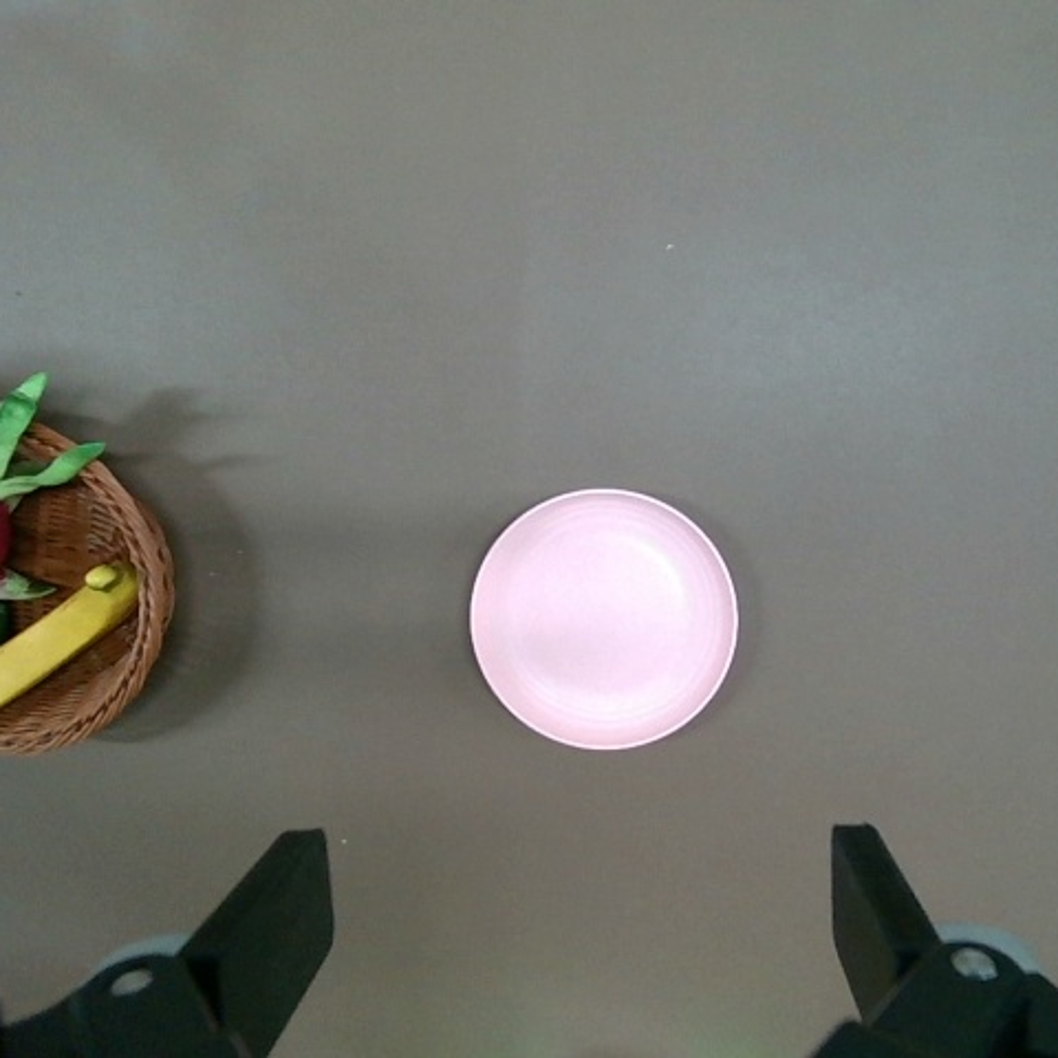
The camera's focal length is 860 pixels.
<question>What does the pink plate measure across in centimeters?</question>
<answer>19.8 cm</answer>
